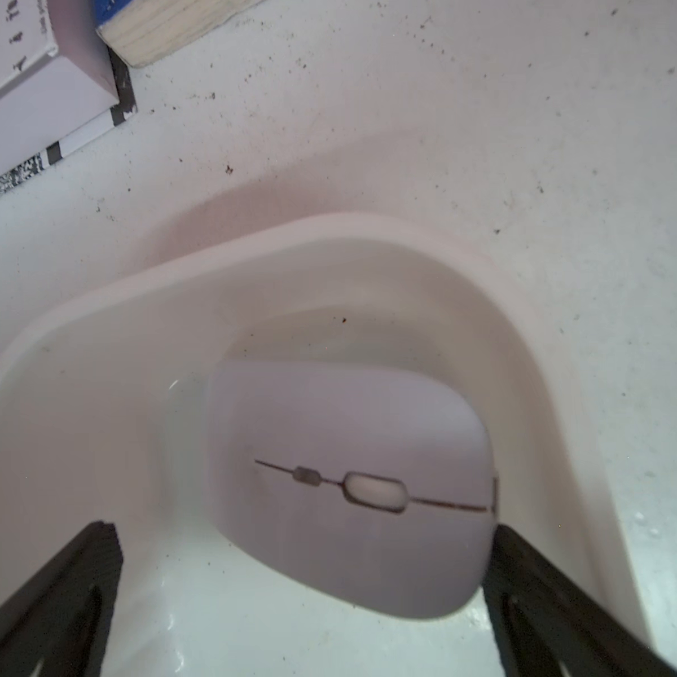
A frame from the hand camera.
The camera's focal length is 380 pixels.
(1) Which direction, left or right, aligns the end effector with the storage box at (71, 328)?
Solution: left
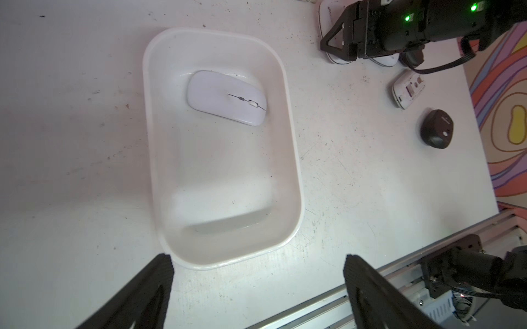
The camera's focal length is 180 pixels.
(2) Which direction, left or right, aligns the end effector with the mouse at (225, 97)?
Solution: left
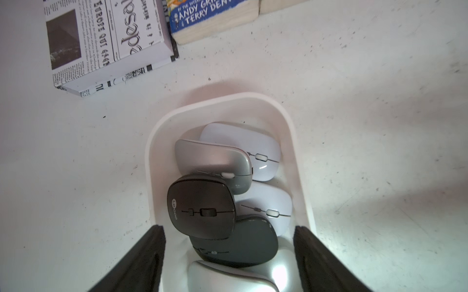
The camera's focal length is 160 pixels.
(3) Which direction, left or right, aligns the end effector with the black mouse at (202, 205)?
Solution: left
